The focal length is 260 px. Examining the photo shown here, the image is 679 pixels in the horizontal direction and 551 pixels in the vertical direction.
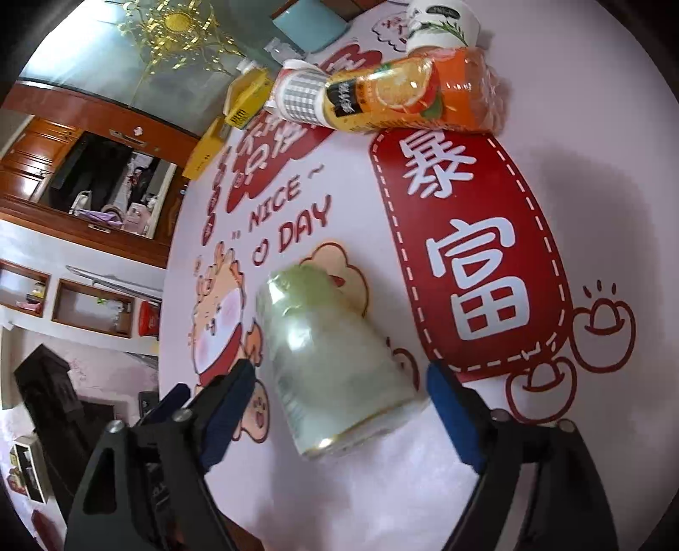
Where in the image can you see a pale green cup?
(335, 365)

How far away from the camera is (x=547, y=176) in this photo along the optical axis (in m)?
0.107

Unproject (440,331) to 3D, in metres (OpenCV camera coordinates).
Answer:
(0.056, 0.023, 0.138)

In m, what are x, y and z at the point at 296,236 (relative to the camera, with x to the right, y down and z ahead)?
(-0.042, -0.052, 0.240)

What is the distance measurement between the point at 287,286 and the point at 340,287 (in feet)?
0.161

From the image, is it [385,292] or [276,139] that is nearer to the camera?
[385,292]

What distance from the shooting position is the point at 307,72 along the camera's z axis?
0.661 feet

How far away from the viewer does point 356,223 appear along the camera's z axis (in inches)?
7.68

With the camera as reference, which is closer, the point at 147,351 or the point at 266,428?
the point at 266,428

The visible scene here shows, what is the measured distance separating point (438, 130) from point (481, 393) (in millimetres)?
185

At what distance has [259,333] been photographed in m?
0.245

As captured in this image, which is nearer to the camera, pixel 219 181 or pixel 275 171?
pixel 275 171

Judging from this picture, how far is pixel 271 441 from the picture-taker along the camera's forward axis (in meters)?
0.207

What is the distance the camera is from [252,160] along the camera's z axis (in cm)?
36.8

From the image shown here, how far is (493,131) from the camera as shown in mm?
127

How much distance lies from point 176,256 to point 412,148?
0.597 m

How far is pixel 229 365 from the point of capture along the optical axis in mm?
275

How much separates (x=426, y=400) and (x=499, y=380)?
4.3 centimetres
